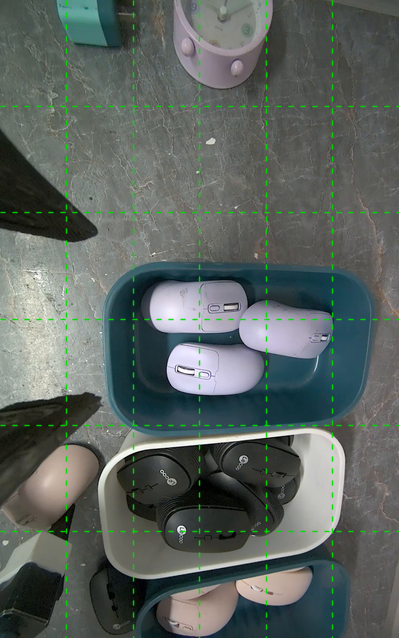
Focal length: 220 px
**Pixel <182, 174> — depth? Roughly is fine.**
24cm.

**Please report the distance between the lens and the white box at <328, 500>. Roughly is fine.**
27cm.

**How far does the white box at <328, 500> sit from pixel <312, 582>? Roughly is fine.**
19cm.

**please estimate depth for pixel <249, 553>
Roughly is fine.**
26cm.

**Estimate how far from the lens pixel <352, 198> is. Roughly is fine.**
27cm.

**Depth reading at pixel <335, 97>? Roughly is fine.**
25cm.

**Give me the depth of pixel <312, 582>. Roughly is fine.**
34cm.

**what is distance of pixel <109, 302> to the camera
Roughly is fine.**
19cm.

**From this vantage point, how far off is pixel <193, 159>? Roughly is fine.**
24cm.

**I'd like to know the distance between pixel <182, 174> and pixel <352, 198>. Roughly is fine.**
19cm.

